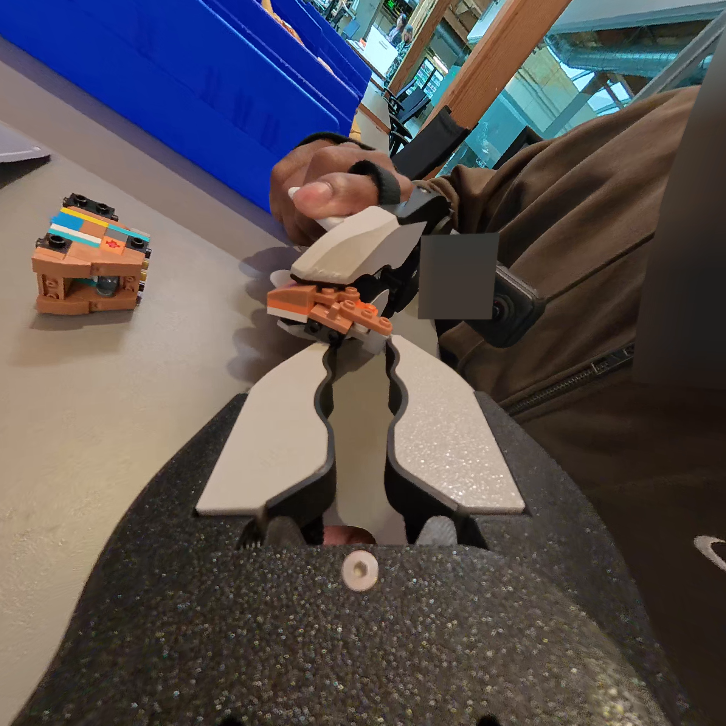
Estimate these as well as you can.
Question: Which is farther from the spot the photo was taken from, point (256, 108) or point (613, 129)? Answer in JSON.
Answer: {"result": "point (613, 129)"}

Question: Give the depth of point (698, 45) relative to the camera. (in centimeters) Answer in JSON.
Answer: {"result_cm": 190.3}

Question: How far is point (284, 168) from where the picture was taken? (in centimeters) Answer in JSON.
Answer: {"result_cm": 19.0}

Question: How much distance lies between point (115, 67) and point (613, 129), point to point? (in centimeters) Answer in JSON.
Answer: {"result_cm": 41.0}

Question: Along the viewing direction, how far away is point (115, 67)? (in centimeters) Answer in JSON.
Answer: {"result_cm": 22.5}

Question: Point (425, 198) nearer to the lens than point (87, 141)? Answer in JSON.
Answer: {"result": true}

